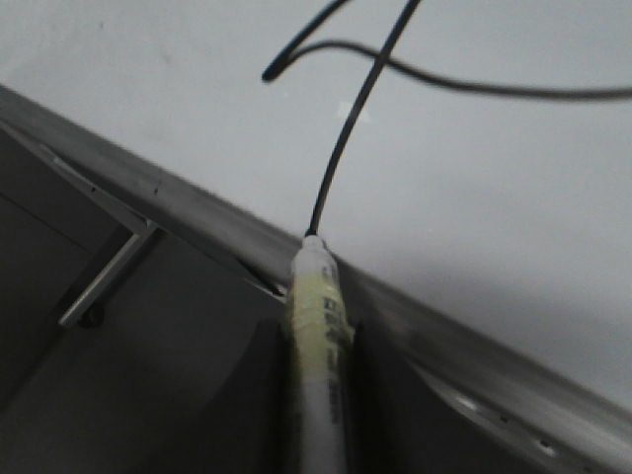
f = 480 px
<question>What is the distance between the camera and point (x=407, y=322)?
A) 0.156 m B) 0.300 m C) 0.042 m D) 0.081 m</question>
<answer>A</answer>
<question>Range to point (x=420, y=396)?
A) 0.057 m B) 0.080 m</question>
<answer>B</answer>
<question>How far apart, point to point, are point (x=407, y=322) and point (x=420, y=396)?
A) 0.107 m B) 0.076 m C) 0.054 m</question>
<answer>B</answer>
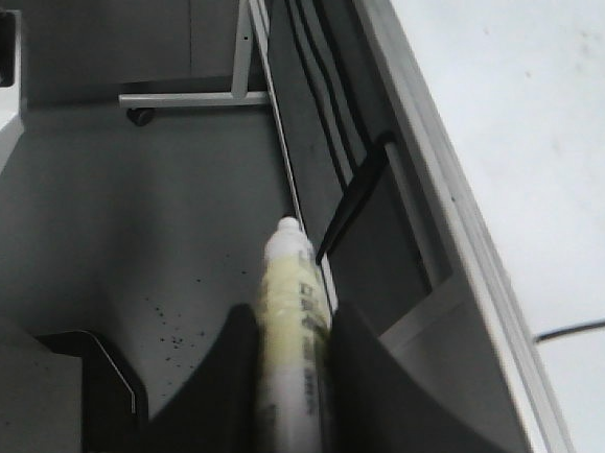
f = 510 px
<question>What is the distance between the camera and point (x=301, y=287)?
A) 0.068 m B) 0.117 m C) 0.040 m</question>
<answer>B</answer>
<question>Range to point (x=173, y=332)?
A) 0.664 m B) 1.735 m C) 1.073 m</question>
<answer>C</answer>
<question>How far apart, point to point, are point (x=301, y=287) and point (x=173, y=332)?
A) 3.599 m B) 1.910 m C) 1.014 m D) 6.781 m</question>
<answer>C</answer>
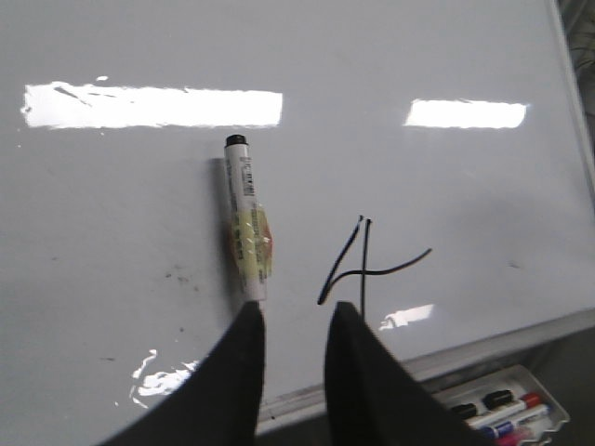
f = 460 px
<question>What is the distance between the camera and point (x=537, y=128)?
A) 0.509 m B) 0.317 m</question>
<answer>A</answer>
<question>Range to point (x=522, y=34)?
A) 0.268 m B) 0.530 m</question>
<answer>B</answer>
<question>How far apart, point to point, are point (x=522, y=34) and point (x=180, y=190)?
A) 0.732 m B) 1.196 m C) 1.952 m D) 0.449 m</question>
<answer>D</answer>
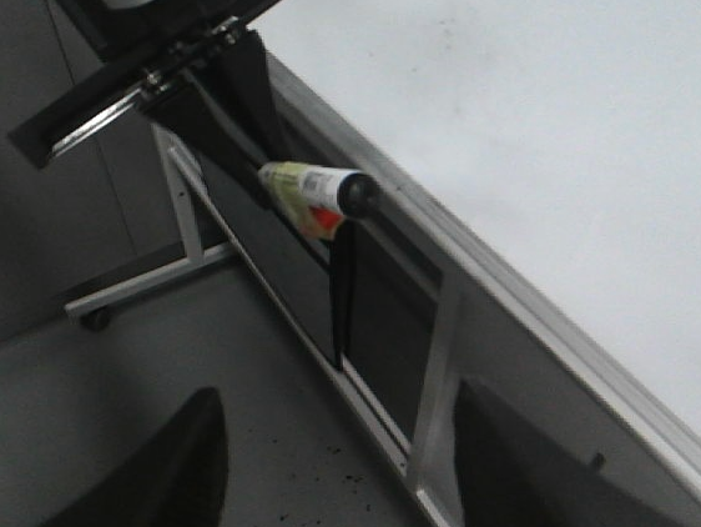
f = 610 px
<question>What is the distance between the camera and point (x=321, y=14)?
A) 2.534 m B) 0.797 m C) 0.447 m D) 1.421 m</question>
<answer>C</answer>
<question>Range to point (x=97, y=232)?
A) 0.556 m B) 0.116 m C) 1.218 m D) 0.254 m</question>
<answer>C</answer>
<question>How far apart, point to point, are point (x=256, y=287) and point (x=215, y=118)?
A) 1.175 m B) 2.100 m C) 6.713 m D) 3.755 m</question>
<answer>A</answer>
